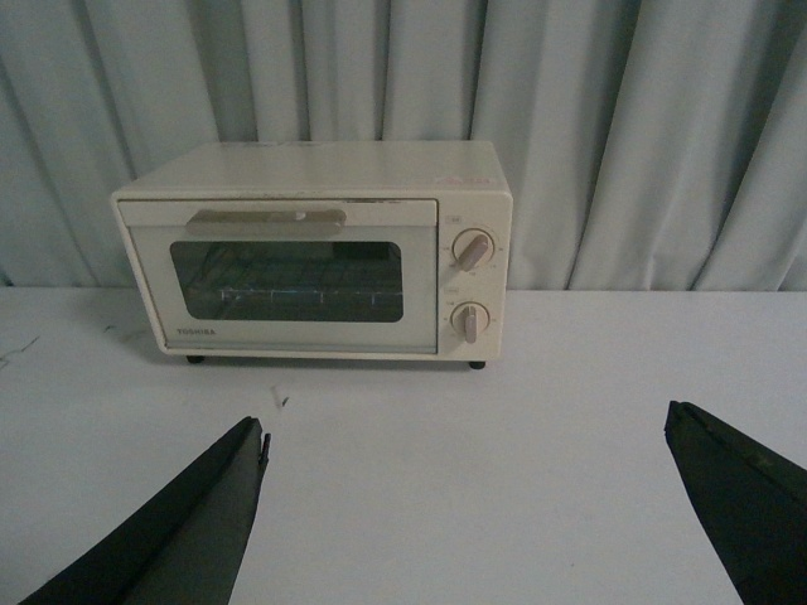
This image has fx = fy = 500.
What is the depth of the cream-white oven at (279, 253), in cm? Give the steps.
Actual size ≈ 33.6 cm
Opposite edges: (127, 253), (507, 253)
Apparent size = 507 - 127 = 380 px
Depth = focal length · actual size / apparent size = 500 · 33.6 / 380 = 44.2 cm
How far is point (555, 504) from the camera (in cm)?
39.4
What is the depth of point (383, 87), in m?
0.516
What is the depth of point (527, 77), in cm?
49.0
